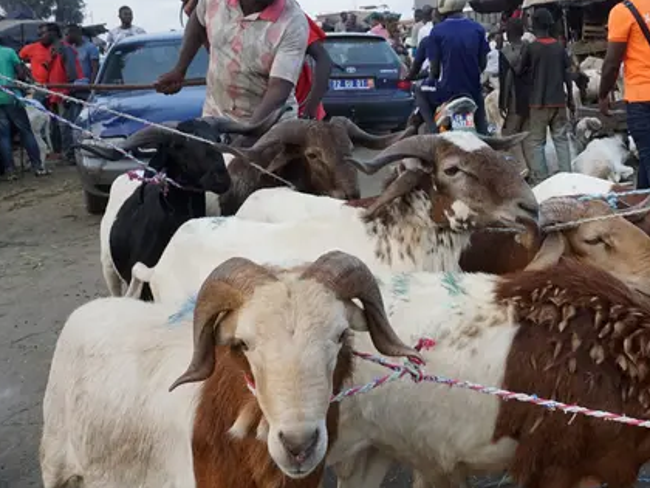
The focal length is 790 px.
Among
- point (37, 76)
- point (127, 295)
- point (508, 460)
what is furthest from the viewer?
point (37, 76)

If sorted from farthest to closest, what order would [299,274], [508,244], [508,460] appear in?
[508,244] → [508,460] → [299,274]

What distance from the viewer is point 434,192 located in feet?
12.7

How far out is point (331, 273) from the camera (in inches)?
91.4

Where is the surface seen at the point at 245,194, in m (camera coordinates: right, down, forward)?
(-0.49, -0.31, 5.11)

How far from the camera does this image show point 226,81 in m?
5.02

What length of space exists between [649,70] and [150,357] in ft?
13.9

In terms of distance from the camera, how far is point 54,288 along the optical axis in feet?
24.3

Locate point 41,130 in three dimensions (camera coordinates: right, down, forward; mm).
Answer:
(-5307, -2159, 15886)

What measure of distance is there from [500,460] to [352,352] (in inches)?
30.3

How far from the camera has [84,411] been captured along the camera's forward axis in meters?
3.06

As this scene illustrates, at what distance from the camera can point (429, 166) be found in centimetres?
391

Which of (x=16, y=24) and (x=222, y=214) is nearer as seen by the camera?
(x=222, y=214)

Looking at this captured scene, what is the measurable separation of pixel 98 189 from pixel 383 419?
297 inches

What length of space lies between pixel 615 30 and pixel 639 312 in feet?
11.7

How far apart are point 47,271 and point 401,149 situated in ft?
17.0

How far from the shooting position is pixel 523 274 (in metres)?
2.99

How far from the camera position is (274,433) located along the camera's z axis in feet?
6.87

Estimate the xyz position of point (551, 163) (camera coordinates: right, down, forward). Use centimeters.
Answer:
(290, -103, 984)

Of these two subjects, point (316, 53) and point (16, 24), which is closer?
point (316, 53)

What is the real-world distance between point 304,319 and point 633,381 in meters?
1.21

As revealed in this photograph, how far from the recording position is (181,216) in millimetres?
4717
